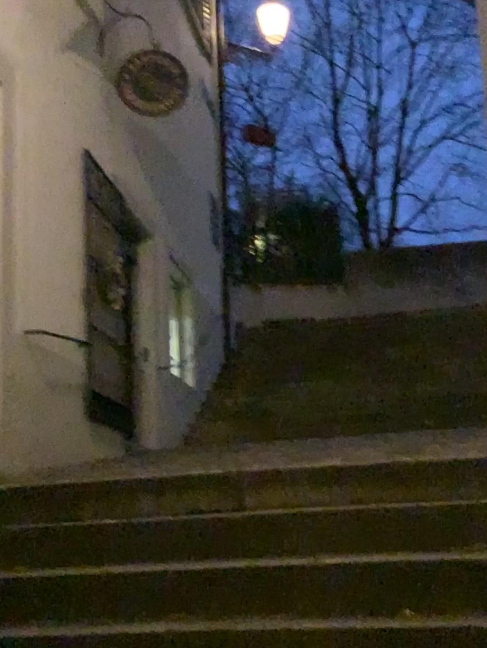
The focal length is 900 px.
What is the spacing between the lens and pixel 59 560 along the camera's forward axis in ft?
10.0

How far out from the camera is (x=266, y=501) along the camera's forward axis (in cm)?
330

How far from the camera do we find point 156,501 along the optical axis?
11.1 feet

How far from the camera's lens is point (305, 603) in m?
2.70

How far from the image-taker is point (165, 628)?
2683mm

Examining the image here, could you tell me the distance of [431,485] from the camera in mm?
3288

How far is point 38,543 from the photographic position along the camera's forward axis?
3.18 m
